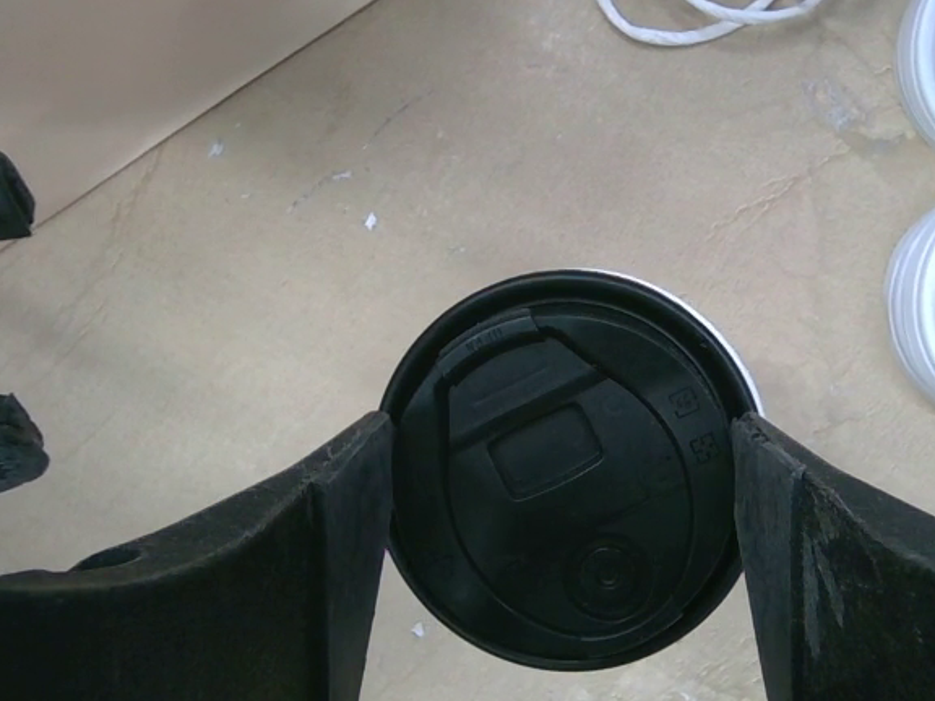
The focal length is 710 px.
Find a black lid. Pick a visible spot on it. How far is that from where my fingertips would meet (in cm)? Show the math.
Where the fingertips would meet: at (564, 427), depth ≈ 15.0 cm
Black lid: at (565, 399), depth ≈ 14.5 cm
Ahead = object depth - fingertip depth = 14.5 - 15.0 = -0.5 cm
Right of the fingertips ≈ 0.0 cm
Down from the fingertips ≈ -0.6 cm
Total distance = √(ahead² + right² + down²) = √((-0.5)² + 0.0² + (-0.6)²) = 0.8 cm
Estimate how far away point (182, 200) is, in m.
0.286
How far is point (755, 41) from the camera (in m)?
0.266
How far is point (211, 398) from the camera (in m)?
0.288
